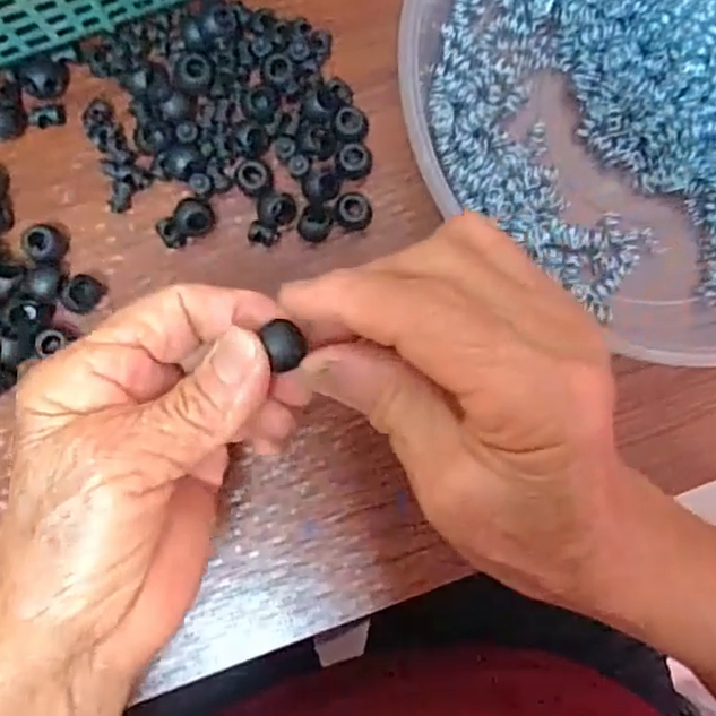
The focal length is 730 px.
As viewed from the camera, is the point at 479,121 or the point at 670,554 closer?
the point at 670,554

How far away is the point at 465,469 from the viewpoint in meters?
0.187

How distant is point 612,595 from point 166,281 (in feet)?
0.690

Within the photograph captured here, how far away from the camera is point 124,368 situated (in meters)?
0.217

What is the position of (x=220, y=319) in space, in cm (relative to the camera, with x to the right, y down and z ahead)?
(-4.1, -1.2, 22.5)

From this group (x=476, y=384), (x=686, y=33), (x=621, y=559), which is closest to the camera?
(x=476, y=384)

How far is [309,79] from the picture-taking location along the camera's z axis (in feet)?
1.026

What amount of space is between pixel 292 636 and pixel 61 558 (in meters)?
0.130

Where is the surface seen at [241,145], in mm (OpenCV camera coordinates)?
(-48, -90, 310)

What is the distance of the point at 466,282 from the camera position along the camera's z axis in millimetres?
193

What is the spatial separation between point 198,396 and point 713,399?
0.219 m

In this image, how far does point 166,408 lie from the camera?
20.7 centimetres

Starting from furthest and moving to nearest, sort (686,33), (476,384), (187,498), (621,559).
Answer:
(686,33)
(187,498)
(621,559)
(476,384)

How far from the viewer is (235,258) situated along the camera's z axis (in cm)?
31.4

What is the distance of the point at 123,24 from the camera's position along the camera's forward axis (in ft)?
1.008

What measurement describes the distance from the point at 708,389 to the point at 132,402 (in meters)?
0.232

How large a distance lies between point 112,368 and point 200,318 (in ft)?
0.096

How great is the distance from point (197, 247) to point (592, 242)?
16.7cm

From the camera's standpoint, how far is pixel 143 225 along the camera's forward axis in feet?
1.020

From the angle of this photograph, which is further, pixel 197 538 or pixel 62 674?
pixel 197 538

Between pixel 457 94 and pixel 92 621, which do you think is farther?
pixel 457 94

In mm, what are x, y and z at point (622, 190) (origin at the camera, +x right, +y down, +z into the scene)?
(117, -74, 314)

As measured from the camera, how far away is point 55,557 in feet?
0.639
